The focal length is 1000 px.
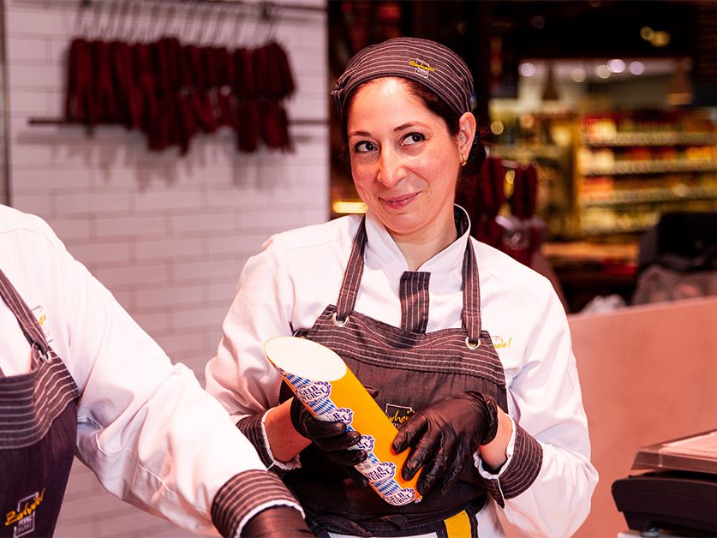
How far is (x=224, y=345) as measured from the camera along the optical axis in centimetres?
193

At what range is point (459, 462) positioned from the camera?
163 cm

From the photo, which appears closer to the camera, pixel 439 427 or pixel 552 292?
pixel 439 427

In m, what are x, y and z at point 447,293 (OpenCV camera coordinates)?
(0.17, 0.05, 1.91)

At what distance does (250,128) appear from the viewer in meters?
4.55

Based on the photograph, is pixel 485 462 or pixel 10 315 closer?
pixel 10 315

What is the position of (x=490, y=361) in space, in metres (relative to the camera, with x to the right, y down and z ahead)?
(0.24, 0.17, 1.81)

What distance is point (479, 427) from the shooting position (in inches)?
64.3

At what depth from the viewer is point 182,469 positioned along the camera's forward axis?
138 cm

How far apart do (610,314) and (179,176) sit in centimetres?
208

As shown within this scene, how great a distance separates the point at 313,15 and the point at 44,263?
11.7 ft

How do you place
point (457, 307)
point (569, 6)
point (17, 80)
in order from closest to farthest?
point (457, 307) < point (17, 80) < point (569, 6)

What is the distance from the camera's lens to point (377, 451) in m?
1.51

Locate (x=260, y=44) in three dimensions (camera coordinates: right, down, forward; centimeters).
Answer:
(-46, -105, 467)

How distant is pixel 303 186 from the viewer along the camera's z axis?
192 inches

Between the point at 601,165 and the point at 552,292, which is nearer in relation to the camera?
the point at 552,292

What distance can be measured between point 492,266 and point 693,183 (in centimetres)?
1107

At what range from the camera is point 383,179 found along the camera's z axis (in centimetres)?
181

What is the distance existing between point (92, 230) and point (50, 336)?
2.91m

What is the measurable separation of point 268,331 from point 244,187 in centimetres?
290

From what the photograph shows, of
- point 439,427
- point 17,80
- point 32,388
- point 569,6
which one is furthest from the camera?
point 569,6

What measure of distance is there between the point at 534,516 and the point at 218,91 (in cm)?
307

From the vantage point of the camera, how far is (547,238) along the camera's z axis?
10.5m
